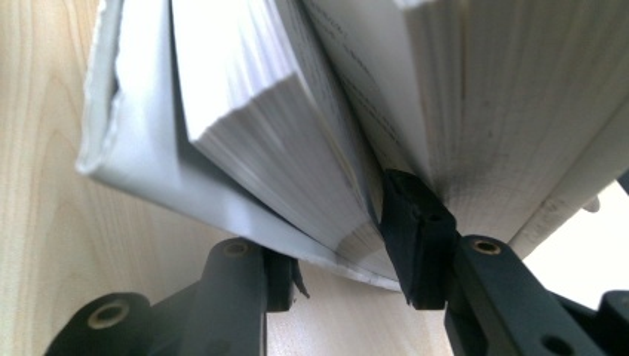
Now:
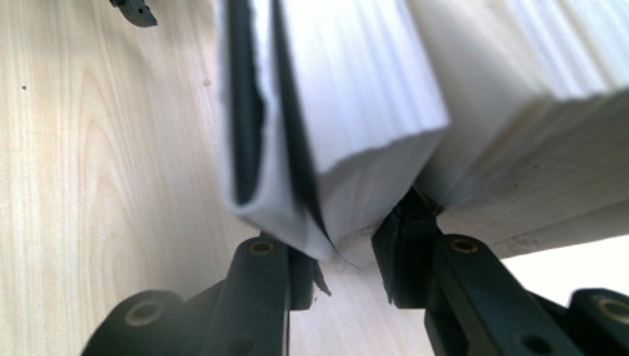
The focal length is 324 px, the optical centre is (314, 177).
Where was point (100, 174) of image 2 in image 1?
[61, 195]
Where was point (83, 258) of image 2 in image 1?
[26, 308]
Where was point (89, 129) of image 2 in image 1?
[51, 141]
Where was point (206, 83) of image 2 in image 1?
hidden
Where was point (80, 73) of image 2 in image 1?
[45, 76]
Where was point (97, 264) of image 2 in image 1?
[45, 315]
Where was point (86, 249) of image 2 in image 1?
[32, 295]
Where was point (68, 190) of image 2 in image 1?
[14, 215]
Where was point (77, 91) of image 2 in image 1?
[39, 96]
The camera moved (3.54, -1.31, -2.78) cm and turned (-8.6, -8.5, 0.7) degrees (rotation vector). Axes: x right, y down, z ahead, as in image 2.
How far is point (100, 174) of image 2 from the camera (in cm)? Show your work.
In image 1: (61, 195)
Lens distortion: small
With the camera's turn undone = (61, 195) rotated by (8.6, 8.5, -0.7) degrees = (130, 149)
Parallax in x = 130 - 100 = 30 px
Pixels from centre = 130 - 314 = -184 px
Depth = (focal length · move right - pixels from centre · move ahead) / parallax = (324 · 3.54 - (-184) · (-2.78)) / 30 = (1146.96 - 511.52) / 30 = 635.44 / 30 = 21.2 cm
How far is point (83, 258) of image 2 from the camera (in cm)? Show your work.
In image 1: (26, 308)
Lens distortion: small
With the camera's turn undone = (26, 308) rotated by (8.6, 8.5, -0.7) degrees = (114, 246)
Parallax in x = 114 - 83 = 31 px
Pixels from centre = 114 - 314 = -200 px
Depth = (focal length · move right - pixels from centre · move ahead) / parallax = (324 · 3.54 - (-200) · (-2.78)) / 31 = (1146.96 - 556) / 31 = 590.96 / 31 = 19.1 cm
